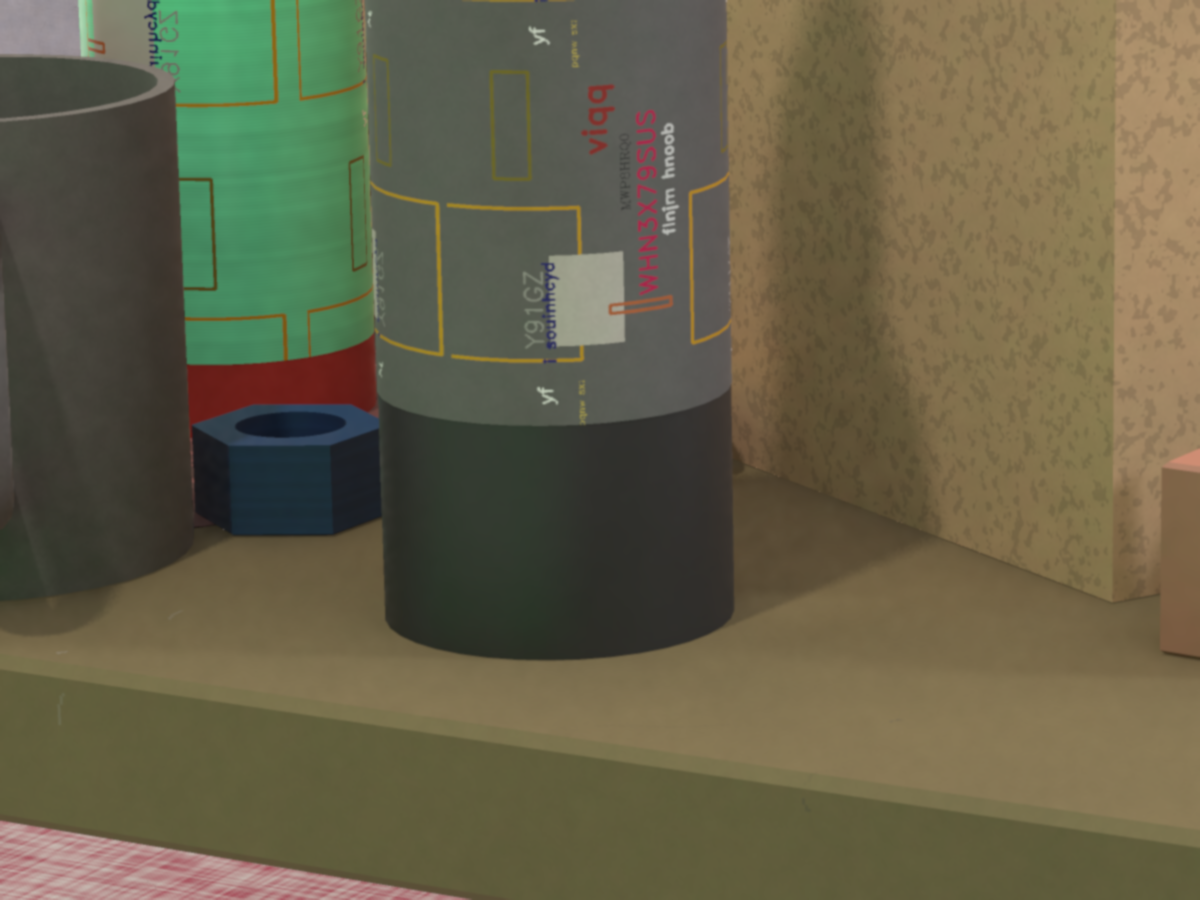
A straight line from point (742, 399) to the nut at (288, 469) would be 4 in long.
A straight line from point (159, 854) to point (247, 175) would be 80 in long.
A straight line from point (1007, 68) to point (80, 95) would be 7 in long.
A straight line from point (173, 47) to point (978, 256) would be 7 in long.
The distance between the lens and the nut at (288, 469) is 34 in.
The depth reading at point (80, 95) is 34 in.
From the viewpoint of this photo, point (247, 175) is 36 in away.
